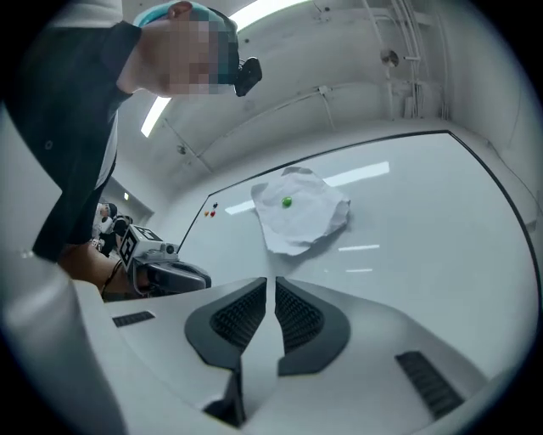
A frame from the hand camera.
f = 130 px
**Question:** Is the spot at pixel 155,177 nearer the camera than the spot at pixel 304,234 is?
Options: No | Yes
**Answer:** No

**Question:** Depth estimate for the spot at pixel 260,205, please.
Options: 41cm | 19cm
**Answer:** 41cm

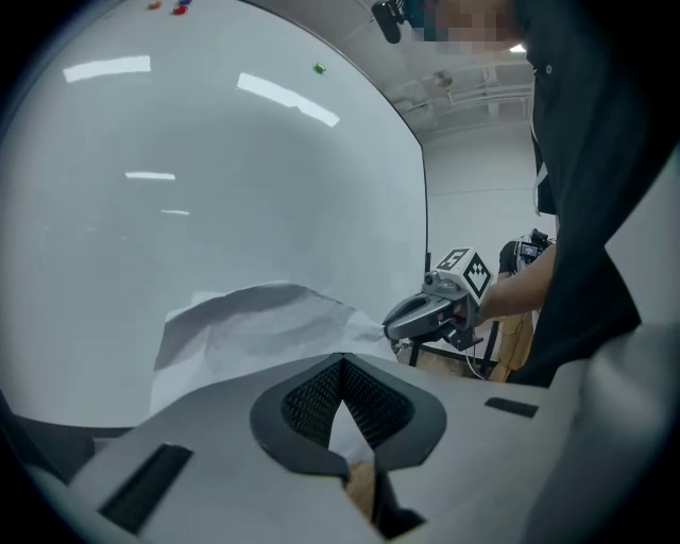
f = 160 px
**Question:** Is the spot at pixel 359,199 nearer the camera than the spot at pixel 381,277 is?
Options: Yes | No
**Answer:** Yes

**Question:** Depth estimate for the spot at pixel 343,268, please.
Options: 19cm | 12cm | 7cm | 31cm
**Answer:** 31cm

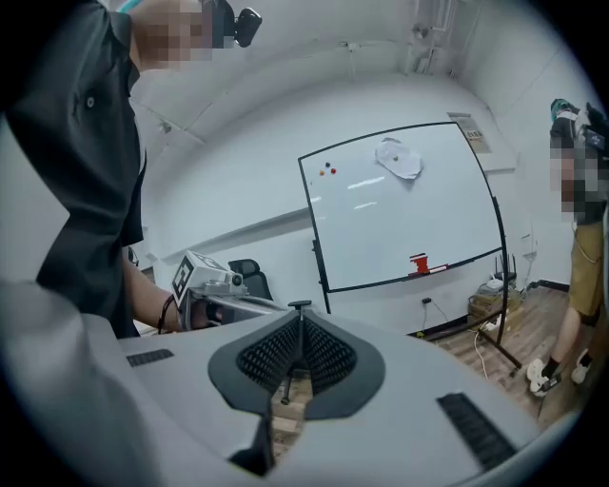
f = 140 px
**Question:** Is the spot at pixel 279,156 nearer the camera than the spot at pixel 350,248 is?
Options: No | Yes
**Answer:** No

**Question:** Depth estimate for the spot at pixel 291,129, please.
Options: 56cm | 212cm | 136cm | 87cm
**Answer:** 136cm

